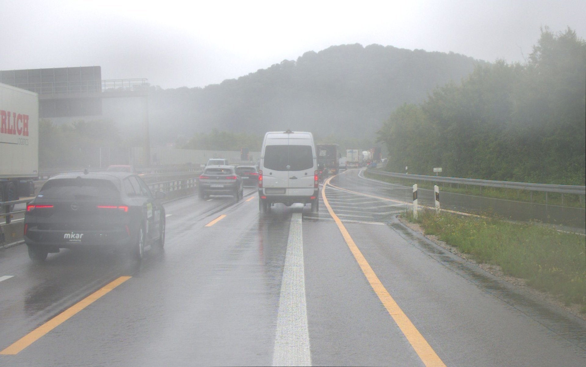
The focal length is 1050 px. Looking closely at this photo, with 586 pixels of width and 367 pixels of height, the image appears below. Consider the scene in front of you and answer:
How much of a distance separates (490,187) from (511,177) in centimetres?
664

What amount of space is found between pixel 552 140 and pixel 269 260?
23.3m

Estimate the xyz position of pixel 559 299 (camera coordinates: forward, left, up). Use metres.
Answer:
(12.59, -3.24, -1.43)

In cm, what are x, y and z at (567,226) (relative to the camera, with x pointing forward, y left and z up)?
(2421, -640, -108)

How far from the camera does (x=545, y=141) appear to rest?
5726 centimetres

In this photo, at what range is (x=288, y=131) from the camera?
3334 cm

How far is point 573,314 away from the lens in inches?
434

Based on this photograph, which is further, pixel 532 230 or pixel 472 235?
pixel 532 230

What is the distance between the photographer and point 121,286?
15427 mm

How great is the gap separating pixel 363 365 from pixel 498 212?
62.5 feet

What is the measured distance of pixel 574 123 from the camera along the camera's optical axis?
171 ft

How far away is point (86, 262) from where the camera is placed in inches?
605

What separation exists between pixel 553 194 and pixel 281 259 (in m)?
24.7

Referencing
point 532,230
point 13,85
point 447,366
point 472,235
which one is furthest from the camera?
point 13,85

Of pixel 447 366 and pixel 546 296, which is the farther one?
pixel 546 296

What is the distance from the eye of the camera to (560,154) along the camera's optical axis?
55.6m

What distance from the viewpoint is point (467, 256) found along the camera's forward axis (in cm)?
1848

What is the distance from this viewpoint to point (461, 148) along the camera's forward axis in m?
77.9

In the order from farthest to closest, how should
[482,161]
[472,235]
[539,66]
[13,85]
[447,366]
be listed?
1. [482,161]
2. [539,66]
3. [13,85]
4. [472,235]
5. [447,366]

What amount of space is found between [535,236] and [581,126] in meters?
32.0

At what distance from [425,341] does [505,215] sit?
17.6m

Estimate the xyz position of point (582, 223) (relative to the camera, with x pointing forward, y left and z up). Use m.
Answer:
(21.92, -6.10, -0.91)
